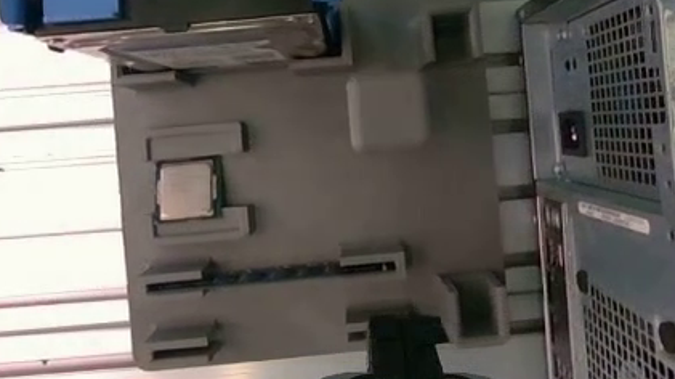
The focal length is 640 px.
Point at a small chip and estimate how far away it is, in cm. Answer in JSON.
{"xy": [186, 188], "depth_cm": 35.7}
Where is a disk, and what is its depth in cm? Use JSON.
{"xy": [186, 15], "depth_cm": 22.3}
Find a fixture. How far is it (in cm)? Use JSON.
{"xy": [308, 188], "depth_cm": 36.7}
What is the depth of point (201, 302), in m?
0.363
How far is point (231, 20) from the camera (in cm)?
22.4
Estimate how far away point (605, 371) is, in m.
0.283
